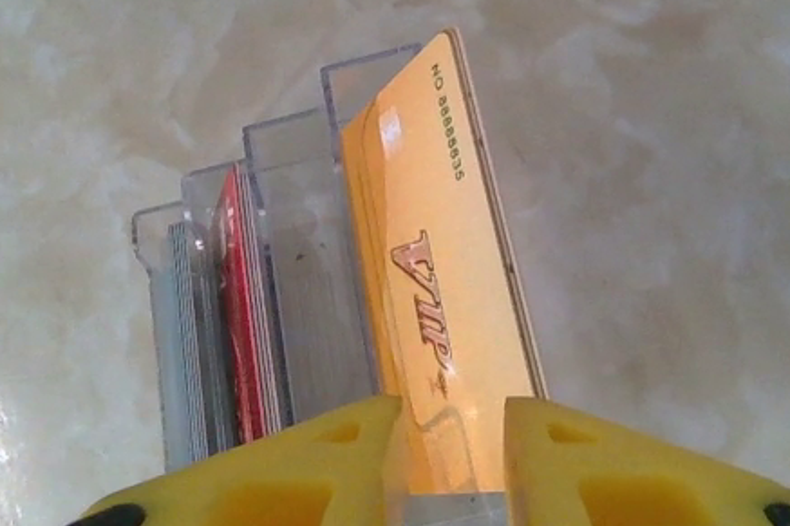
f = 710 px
<question>What is the depth gap between the gripper fingertips and the orange-yellow card at (434, 250), along the approach direction only? No need to be exact. Reply in plain English.</question>
<answer>Close to 2 inches.</answer>
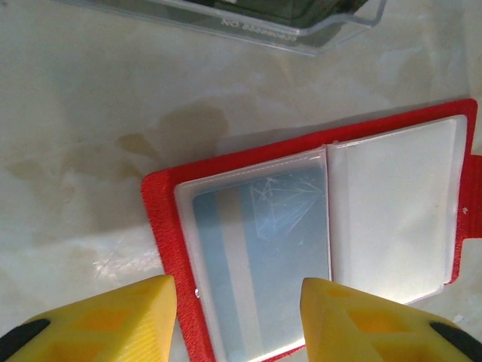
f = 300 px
<question>What is the depth gap between the gripper fingertips and the card holder at (162, 227), along the approach direction only? No need to be exact. Reply in plain English.</question>
<answer>Close to 1 inch.</answer>
